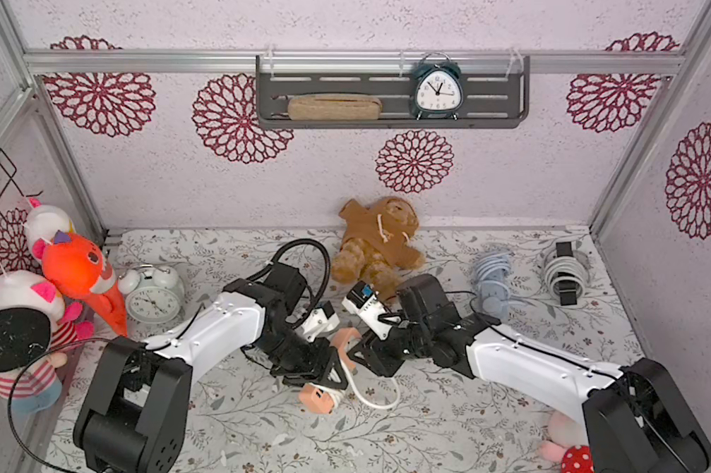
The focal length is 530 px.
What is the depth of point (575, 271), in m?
1.07
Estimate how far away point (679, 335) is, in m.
0.99
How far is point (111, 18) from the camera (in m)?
0.90
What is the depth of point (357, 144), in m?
1.11
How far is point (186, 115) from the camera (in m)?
1.05
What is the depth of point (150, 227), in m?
1.27
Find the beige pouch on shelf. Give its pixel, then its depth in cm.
(301, 107), 90.2 cm
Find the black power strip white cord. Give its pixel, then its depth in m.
(566, 274), 1.062 m
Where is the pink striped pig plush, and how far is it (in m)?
(37, 292), 0.855 m
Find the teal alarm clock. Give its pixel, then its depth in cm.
(436, 91), 91.5 cm
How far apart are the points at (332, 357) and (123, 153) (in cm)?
65.3
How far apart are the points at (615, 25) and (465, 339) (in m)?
0.66
